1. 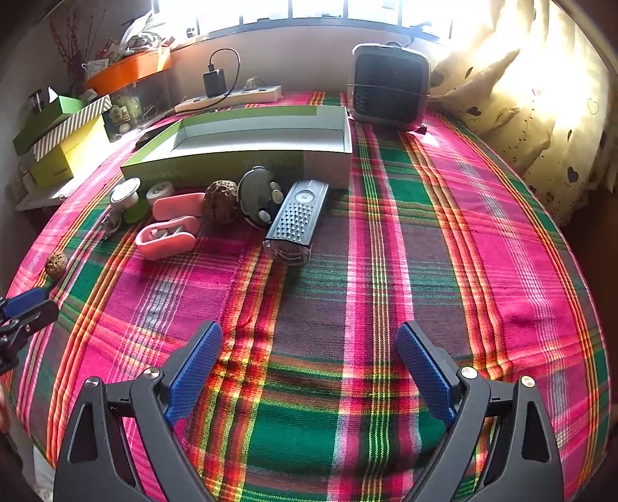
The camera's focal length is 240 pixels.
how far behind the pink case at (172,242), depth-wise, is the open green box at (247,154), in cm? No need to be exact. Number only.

3

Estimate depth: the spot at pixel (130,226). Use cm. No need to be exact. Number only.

18

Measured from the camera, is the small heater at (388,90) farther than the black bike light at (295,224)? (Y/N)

Y.

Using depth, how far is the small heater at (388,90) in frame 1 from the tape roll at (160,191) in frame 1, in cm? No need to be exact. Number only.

31

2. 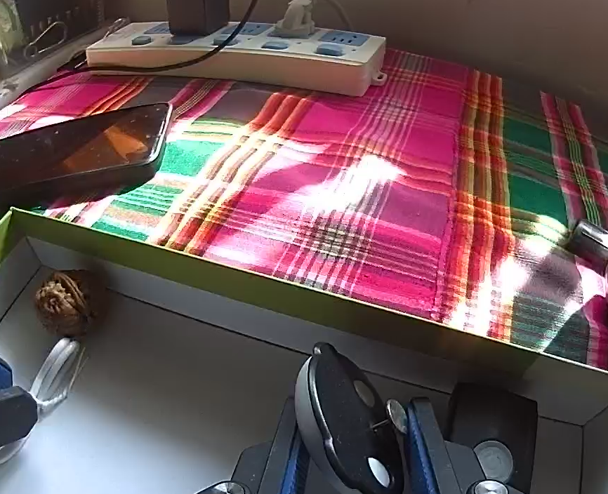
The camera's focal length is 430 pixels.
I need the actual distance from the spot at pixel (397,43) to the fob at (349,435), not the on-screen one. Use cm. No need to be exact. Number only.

40

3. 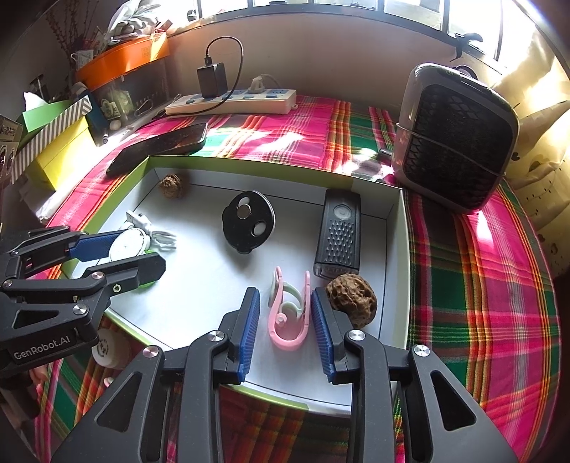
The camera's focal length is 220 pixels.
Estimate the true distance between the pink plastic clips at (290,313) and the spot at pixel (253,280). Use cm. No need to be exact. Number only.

4

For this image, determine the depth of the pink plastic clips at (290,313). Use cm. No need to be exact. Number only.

12

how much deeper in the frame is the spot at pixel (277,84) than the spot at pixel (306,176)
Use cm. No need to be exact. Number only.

21

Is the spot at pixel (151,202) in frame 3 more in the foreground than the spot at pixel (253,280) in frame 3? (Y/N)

N.

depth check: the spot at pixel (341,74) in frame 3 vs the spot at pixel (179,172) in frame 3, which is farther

spot at pixel (341,74) in frame 3

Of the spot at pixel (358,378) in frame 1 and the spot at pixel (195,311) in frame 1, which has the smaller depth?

spot at pixel (358,378) in frame 1

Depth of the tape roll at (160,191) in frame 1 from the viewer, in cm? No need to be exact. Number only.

18

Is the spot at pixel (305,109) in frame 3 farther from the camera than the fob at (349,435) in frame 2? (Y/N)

Y.

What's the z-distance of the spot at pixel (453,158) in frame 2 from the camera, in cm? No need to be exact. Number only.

24

